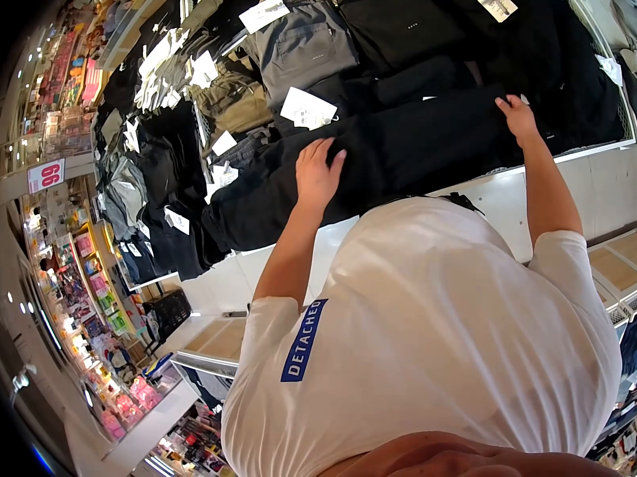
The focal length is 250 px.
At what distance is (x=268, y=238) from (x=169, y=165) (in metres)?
0.484

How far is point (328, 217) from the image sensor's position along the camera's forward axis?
62.8 centimetres

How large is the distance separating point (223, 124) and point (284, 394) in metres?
0.828

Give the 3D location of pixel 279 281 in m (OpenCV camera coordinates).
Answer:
(-0.071, 0.078, 0.436)

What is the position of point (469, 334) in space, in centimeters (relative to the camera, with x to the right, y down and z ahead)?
(13.4, 8.9, 18.0)

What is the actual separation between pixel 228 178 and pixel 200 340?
1610 mm

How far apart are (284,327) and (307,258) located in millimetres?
155

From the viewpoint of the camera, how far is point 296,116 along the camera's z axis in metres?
0.525

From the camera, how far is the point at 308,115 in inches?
20.42

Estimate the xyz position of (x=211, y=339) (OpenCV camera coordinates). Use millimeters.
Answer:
(-856, 781, 1674)

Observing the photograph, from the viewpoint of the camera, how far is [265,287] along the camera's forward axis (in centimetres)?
44.3

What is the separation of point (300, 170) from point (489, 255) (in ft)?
1.280

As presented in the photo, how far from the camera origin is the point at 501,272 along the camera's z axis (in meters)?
0.217

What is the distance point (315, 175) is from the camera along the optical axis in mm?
469

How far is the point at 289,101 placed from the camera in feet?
1.656

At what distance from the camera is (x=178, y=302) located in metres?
2.262

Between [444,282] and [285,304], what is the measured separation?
0.269 metres

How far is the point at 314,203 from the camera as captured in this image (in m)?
0.469
